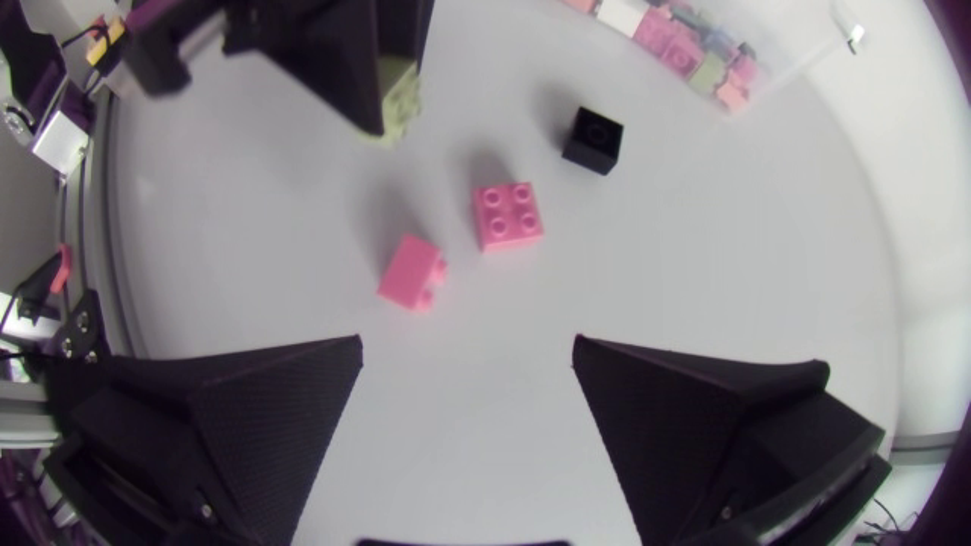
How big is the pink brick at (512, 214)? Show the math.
Real span ≈ 3.3 cm
Opposite edges: (477, 221), (538, 210)
Span in the image = √((538 − 477)² + (221 − 210)²) = 62 px
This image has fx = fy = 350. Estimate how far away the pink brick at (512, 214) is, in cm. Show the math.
Distance from the camera = focal length × real span ÷ span in the image = 350 × 3.3 ÷ 62 = 18.6 cm
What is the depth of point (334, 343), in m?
0.085
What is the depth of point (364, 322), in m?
0.177
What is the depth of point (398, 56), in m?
0.145
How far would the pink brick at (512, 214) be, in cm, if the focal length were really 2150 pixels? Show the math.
Distance from the camera = focal length × real span ÷ span in the image = 2150 × 3.3 ÷ 62 = 114.4 cm
